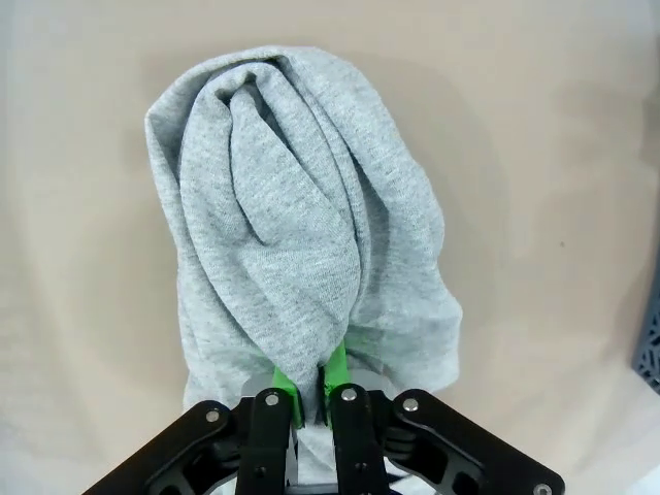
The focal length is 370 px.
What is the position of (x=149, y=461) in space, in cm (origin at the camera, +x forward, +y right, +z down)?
(7.9, -4.7, 5.2)

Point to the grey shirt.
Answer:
(288, 237)

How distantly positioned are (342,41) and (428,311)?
0.12 m

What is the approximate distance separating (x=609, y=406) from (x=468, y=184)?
0.868 feet

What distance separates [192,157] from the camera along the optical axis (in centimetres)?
10.9

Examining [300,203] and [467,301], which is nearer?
[300,203]

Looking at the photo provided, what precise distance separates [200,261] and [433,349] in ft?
0.32

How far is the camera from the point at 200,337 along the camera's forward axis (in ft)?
0.42

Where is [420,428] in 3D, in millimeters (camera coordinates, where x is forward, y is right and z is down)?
(90, 24, 45)

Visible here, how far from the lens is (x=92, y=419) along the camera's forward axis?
18.5cm

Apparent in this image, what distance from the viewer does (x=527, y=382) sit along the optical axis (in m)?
0.22

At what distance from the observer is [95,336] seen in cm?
16.8

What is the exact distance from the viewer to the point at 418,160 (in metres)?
0.16

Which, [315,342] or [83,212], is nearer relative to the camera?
[315,342]

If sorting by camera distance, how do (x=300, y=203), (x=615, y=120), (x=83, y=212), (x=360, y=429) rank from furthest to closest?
(x=615, y=120) > (x=83, y=212) > (x=300, y=203) > (x=360, y=429)

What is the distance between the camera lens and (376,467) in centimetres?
7.6

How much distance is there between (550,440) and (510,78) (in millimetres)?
273

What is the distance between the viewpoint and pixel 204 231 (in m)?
0.11
